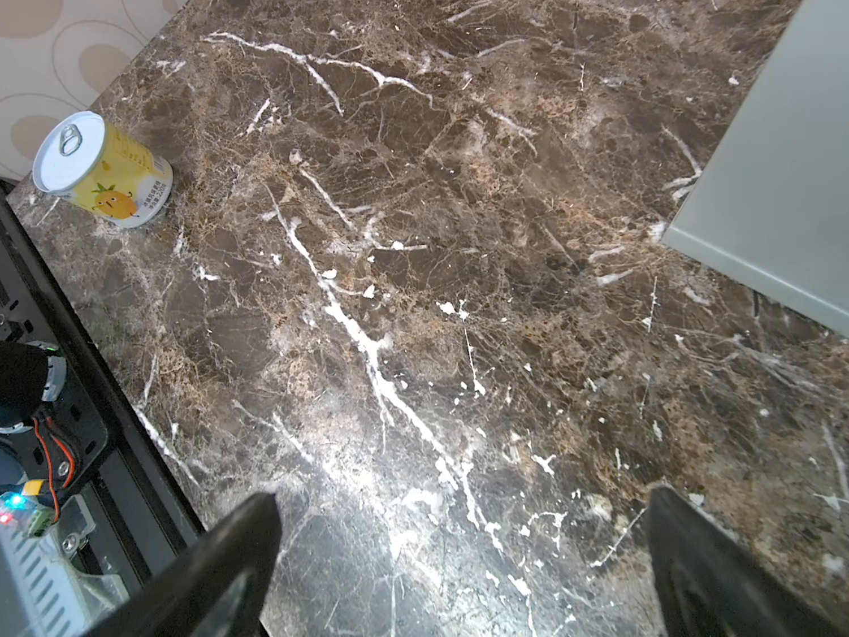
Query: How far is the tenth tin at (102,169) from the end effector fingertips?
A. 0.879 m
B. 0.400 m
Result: B
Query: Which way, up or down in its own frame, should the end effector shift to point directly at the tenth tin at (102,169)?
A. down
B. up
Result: B
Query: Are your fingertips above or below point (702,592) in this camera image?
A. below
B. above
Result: B
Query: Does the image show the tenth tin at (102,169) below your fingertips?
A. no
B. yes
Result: A
